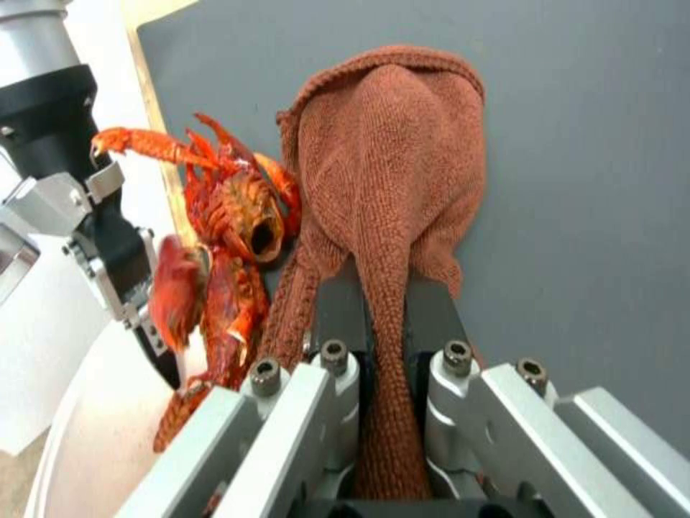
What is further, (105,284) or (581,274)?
(105,284)

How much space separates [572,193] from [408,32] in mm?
164

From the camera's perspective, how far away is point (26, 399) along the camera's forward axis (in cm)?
81.8

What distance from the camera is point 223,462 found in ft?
0.23

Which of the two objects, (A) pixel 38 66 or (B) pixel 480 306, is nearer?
(B) pixel 480 306

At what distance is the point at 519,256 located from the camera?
16.0 cm

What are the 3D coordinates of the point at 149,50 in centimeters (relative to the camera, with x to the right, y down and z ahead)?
(-19.3, -15.6, 34.3)

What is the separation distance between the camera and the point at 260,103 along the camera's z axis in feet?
0.85

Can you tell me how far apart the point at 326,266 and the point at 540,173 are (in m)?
0.12

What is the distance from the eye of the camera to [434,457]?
90 mm

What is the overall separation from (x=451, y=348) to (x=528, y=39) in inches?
9.30

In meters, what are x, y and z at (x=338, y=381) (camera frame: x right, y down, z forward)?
(-0.002, 0.022, 0.085)

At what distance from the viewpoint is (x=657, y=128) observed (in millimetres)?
191

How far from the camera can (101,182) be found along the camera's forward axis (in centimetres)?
23.2

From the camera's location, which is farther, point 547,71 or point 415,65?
point 547,71

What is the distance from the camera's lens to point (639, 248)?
0.15 meters

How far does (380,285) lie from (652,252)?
130 mm

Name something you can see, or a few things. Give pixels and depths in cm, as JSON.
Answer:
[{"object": "bunched towel", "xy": [395, 158], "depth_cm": 12.9}]
